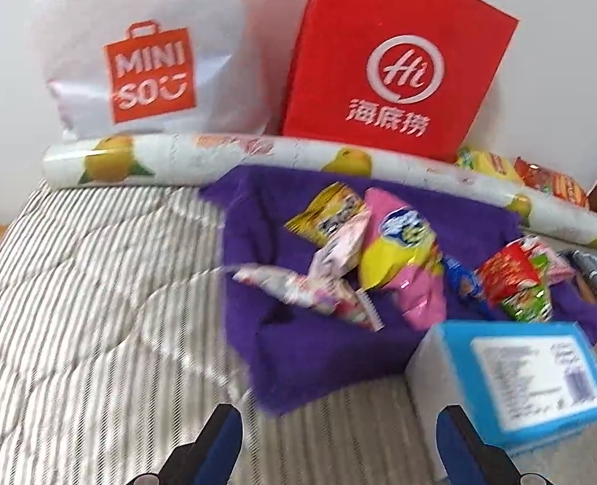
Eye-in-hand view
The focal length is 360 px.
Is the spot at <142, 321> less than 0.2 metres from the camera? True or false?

False

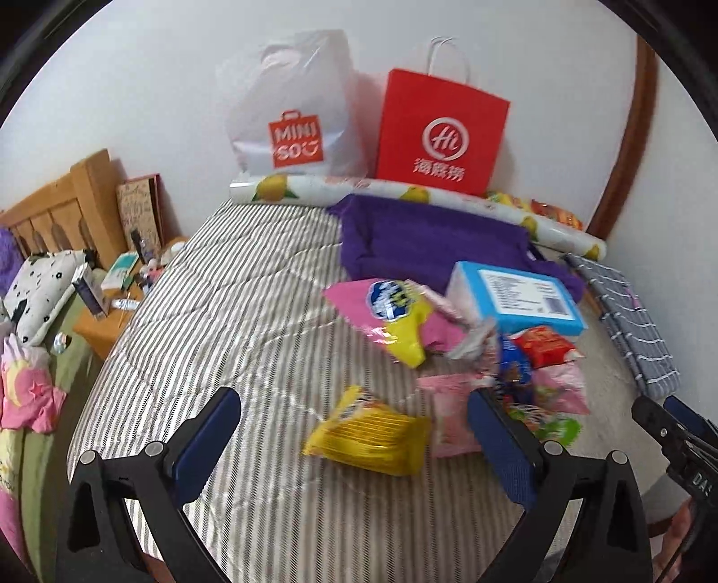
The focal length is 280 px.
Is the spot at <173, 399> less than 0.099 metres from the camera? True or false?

False

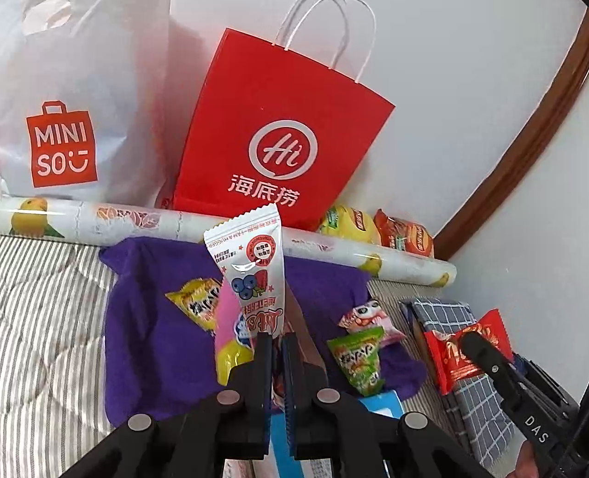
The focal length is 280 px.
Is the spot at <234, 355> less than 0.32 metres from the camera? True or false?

True

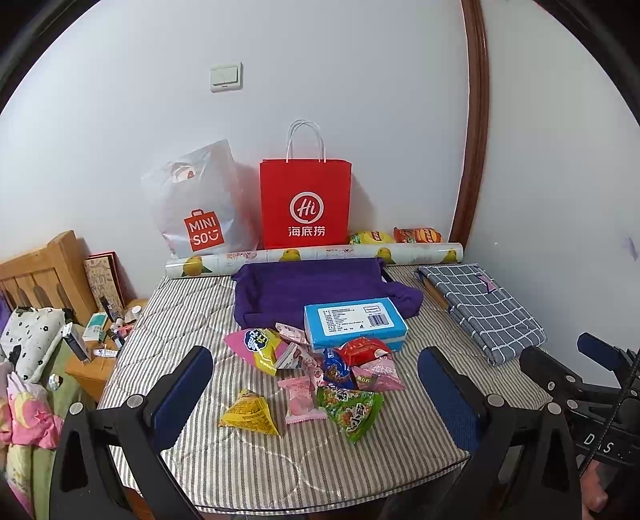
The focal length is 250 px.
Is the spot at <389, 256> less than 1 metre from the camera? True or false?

True

